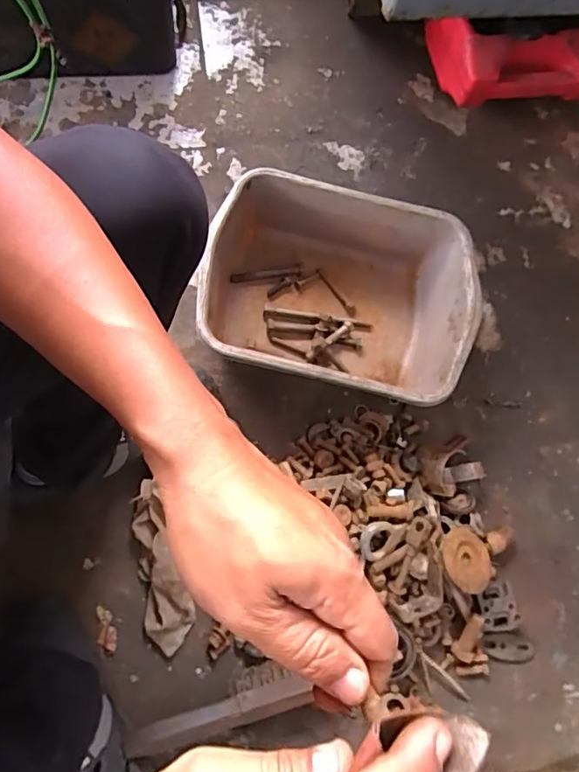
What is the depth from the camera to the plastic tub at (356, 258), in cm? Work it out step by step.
Edges: (203, 256), (480, 325)
True span across the line of sight ~ 39.3 cm
Span in the image = sqrt((480 - 203)**2 + (325 - 256)**2) = 285 px
Focal length ~ 520 px
Depth = focal length * true span / span in the image = 520 * 39.3 / 285 = 71.7 cm
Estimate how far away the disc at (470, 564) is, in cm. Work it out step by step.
Edges: (467, 527), (467, 594)
True span across the line of sight ~ 8.1 cm
Span in the image = 594 - 527 = 67 px
Depth = focal length * true span / span in the image = 520 * 8.1 / 67 = 62.9 cm
